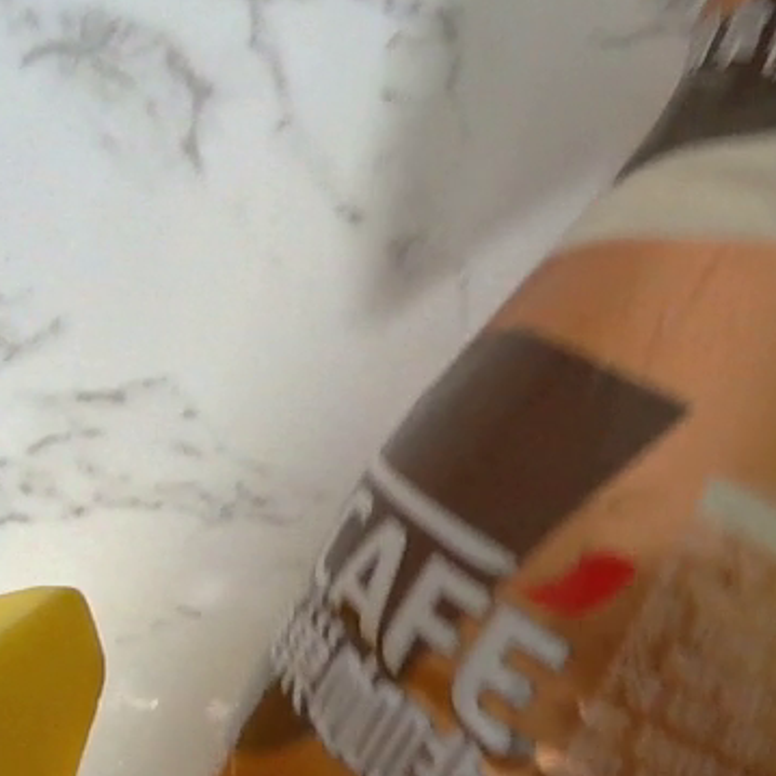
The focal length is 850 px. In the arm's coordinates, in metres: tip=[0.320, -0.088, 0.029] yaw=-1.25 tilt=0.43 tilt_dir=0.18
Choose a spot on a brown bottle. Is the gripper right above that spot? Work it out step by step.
Brown bottle: pixel (608, 647)
Going straight down, the gripper lands at: (500, 638)
Gap right in the image: about 0.006 m
Gap up in the image: about 0.013 m
Image right, in the arm's axes = (cos(yaw), sin(yaw)) = (cos(-1.25), sin(-1.25)) = (0.315, -0.949)
Image up, in the arm's axes = (-sin(yaw), cos(yaw)) = (0.949, 0.315)
Move = gap right * image right + gap up * image up = 0.006 * (0.315, -0.949) + 0.013 * (0.949, 0.315) = (0.014, -0.002) m
Goal = tip + move = (0.320, -0.088) + (0.014, -0.002) = (0.334, -0.090) m
Distance to move = sqrt(0.014^2 + (-0.002)^2) = 0.014 m
Lined up (within 0.02 m)? 0.014 < 0.02, so yes
